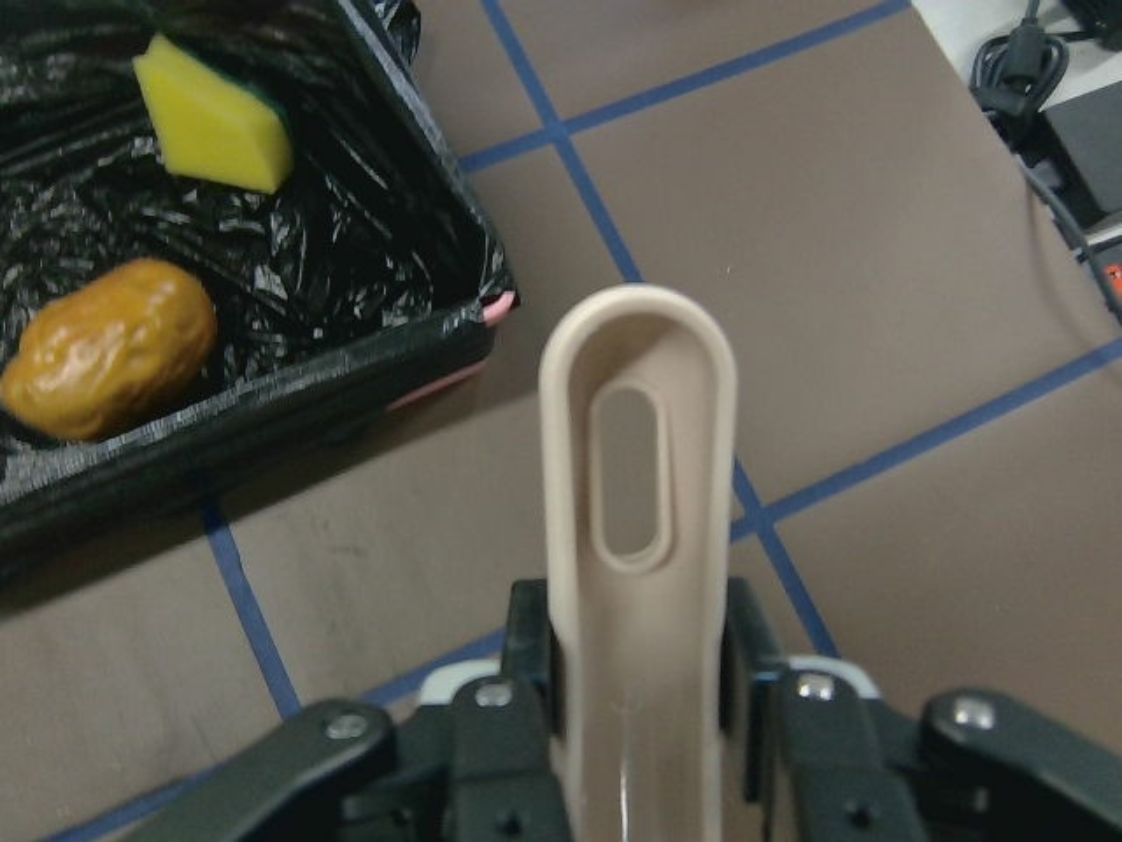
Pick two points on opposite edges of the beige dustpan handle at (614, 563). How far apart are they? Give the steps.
True size: about 3.1 cm
Opposite edges: (549, 563), (726, 563)
Apparent size = 726 - 549 = 177 px
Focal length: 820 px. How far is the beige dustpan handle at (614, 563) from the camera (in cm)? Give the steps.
Distance from the camera = focal length * true size / apparent size = 820 * 3.1 / 177 = 14.4 cm
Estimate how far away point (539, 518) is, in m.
0.403
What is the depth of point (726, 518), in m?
0.141
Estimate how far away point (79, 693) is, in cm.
36.6
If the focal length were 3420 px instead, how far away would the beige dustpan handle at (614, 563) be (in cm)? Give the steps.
Distance from the camera = focal length * true size / apparent size = 3420 * 3.1 / 177 = 59.9 cm
